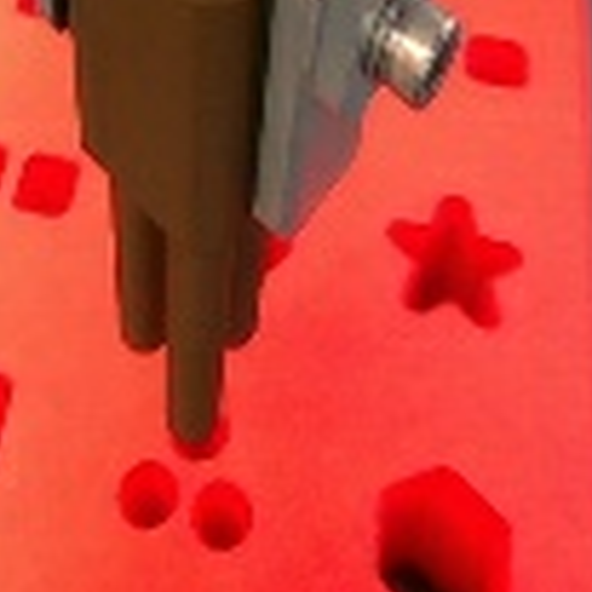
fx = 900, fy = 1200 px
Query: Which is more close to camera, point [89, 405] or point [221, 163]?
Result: Point [221, 163].
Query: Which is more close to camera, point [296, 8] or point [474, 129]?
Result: Point [296, 8].
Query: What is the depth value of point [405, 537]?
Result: 26.9 centimetres.
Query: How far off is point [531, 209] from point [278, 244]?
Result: 7.8 centimetres.
